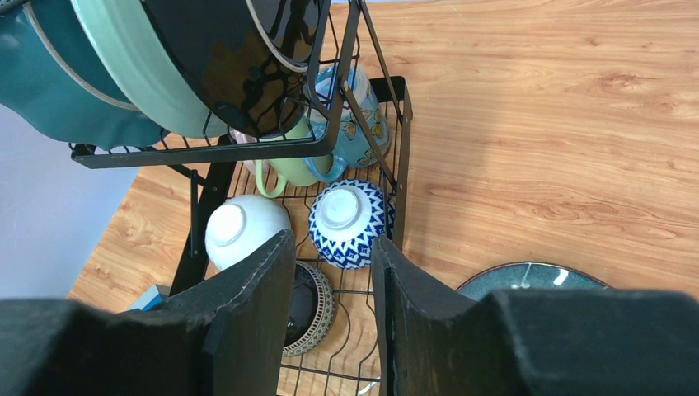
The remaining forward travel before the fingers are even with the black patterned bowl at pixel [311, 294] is 0.087 m.
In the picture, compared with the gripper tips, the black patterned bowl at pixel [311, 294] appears lower.
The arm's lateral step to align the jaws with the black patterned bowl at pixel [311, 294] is 0.033 m left.
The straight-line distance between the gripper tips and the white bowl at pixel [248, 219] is 0.312 m.
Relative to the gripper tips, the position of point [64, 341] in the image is lower.
